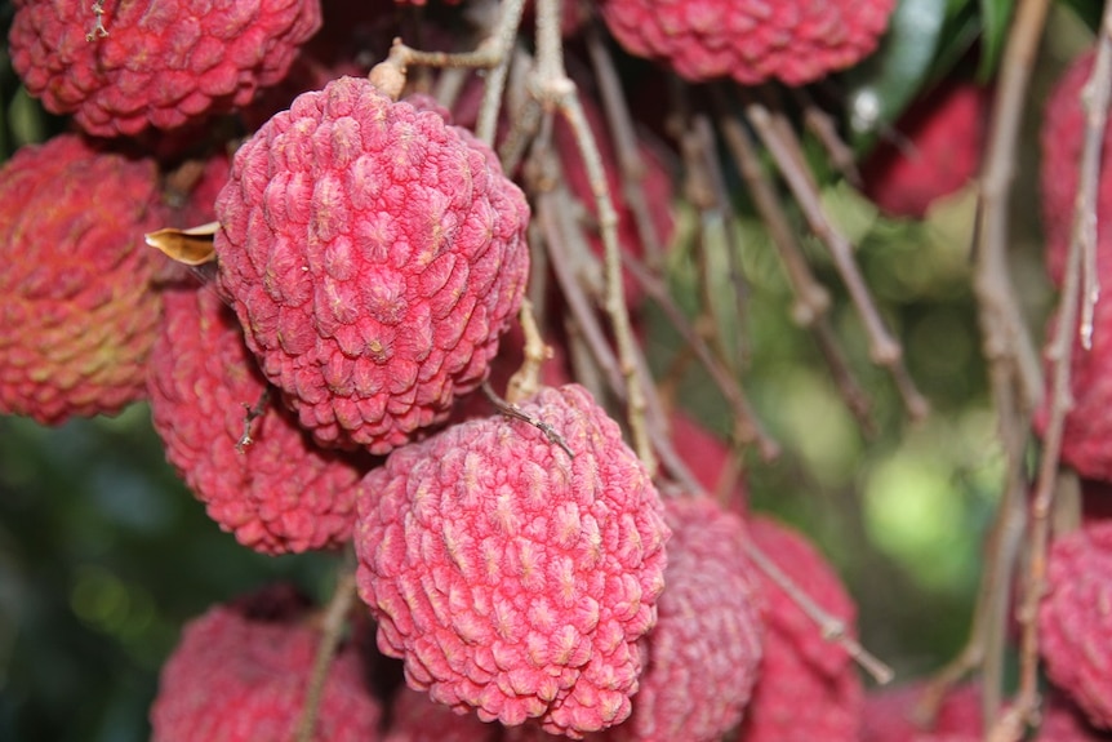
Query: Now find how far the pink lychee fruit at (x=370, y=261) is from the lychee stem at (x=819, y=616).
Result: 0.07 metres or so.
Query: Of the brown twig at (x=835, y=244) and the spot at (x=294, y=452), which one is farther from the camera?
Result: The brown twig at (x=835, y=244) sits farther back.
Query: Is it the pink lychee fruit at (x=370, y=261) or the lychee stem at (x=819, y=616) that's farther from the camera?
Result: The lychee stem lies farther out.
